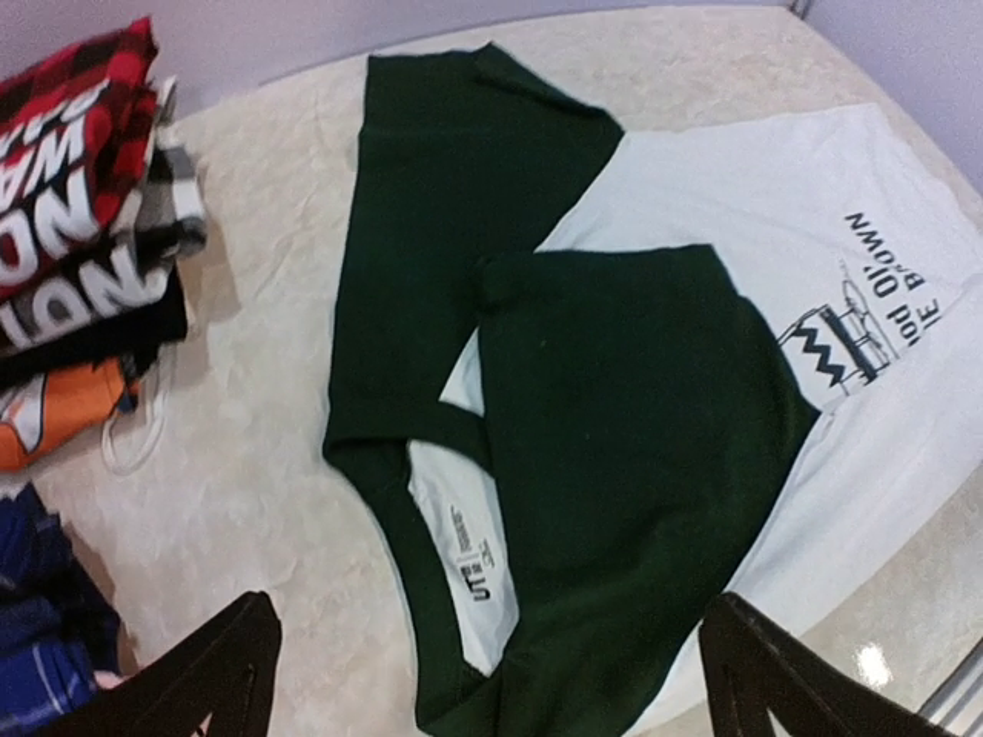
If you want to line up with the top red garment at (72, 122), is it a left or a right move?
left
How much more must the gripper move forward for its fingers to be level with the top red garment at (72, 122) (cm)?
15.9 centimetres
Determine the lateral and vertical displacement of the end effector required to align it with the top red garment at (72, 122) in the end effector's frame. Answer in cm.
left 21.2 centimetres and up 11.8 centimetres
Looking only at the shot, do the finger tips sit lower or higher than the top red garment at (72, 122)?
lower
